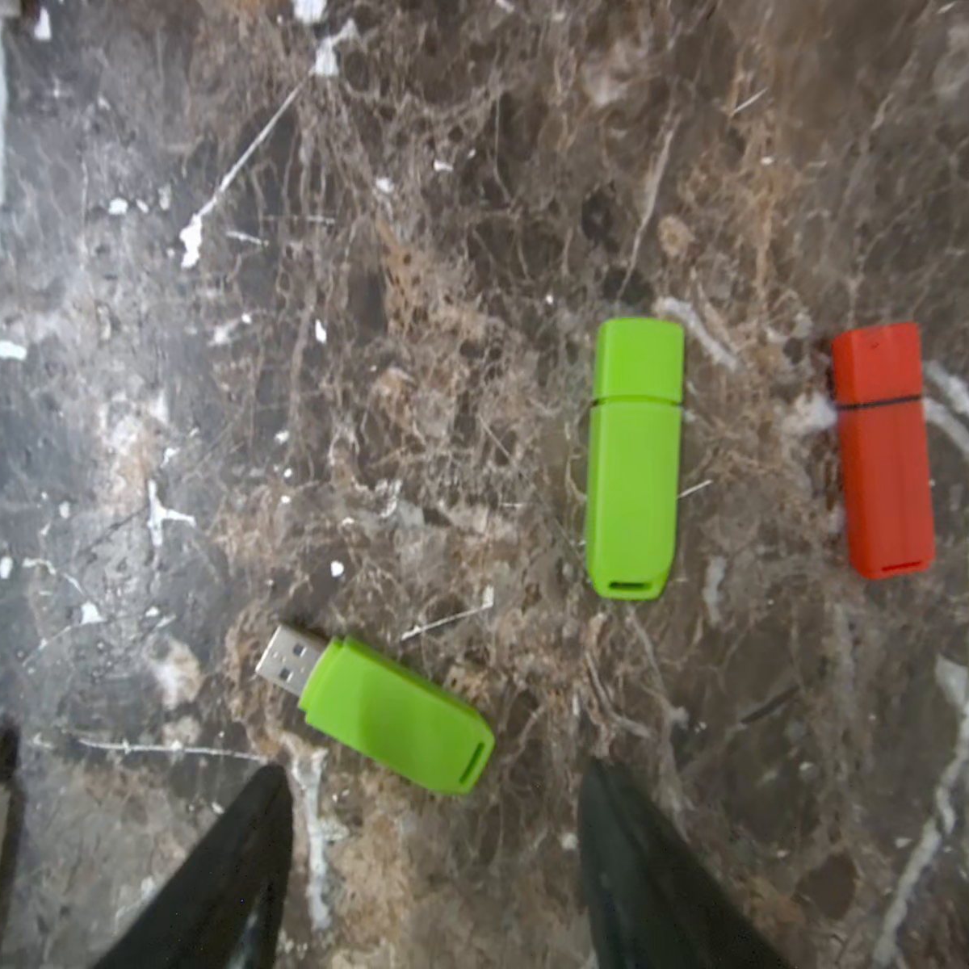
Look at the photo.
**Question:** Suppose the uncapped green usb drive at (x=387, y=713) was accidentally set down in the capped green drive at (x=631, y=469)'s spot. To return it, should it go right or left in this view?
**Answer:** left

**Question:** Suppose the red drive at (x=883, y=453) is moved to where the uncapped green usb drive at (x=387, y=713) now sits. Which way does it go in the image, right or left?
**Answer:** left

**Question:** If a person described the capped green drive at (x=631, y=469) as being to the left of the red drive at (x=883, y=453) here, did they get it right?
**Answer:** yes

